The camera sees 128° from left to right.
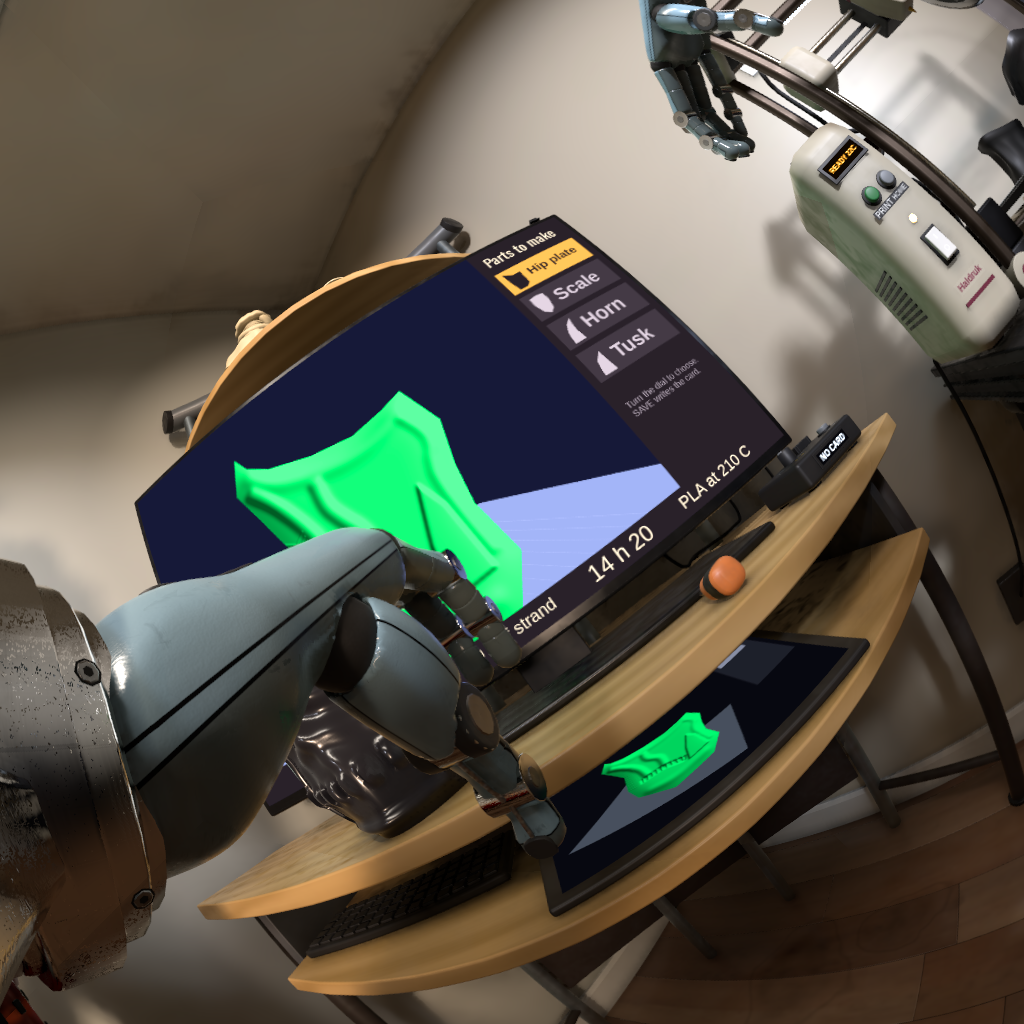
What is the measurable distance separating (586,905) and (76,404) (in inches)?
59.36

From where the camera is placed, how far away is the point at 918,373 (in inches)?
22.08

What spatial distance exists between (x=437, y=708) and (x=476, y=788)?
1.69 inches

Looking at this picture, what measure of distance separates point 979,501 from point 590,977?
132.8 centimetres

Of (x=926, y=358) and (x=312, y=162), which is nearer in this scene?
(x=926, y=358)

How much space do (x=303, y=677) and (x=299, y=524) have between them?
0.653m

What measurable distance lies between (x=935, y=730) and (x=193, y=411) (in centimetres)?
193.1

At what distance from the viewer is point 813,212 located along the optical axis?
36.2 cm

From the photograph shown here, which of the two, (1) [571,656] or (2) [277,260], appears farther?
(2) [277,260]

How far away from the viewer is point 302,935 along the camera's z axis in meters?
0.343

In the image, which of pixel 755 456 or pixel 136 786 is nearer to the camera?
pixel 136 786

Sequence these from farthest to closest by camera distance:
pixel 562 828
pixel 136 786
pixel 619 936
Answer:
1. pixel 619 936
2. pixel 562 828
3. pixel 136 786

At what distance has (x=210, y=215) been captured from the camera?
104.1cm

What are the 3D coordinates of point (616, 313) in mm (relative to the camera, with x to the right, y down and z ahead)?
(180, -342, 725)

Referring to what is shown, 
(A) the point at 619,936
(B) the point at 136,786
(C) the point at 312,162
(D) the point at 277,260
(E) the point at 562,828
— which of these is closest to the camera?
(B) the point at 136,786

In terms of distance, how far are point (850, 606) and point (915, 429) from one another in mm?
503

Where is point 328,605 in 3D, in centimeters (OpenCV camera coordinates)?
(-4.0, 2.0, 9.3)

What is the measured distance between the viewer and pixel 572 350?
0.708 m

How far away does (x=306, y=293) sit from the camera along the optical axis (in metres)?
1.600

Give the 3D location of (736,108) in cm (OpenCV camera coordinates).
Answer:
(21.5, -38.7, 27.9)

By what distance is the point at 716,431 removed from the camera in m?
0.659

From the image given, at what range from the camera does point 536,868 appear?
329 millimetres

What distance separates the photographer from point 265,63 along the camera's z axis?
2.332 feet
